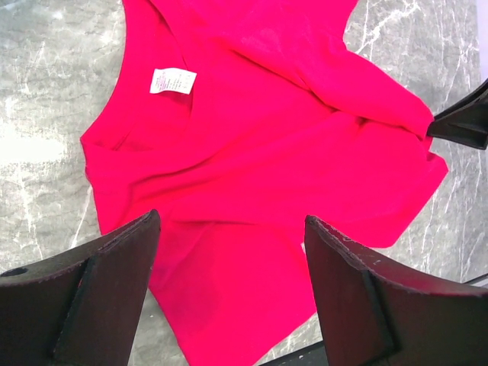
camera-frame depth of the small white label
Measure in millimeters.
266
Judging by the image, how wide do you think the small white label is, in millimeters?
21
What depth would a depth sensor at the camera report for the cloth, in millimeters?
351
